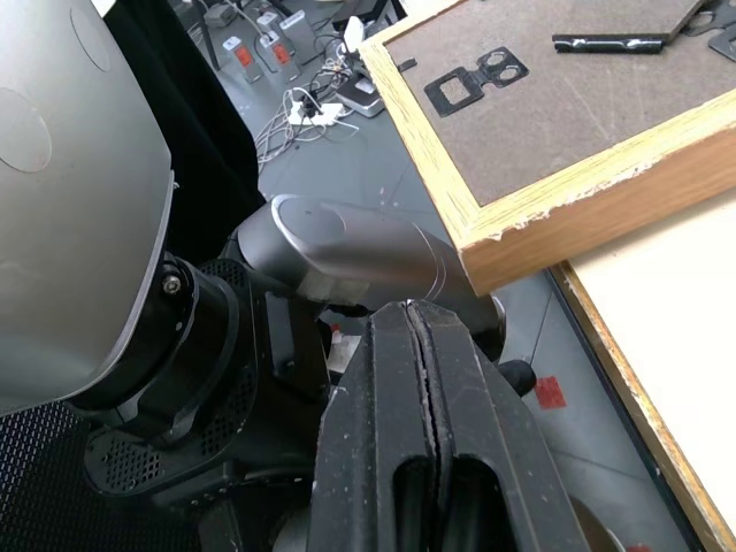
Q1. Next, the distance between point (477, 390) and point (351, 427). Answer in metres.
A1. Roughly 0.02 m.

Q2. Along the viewing direction, how far away is point (140, 434), in metres?
A2. Approximately 0.19 m.

Q3. For this image, is point (477, 390) less than 0.1 m away from the camera?
A3. Yes.

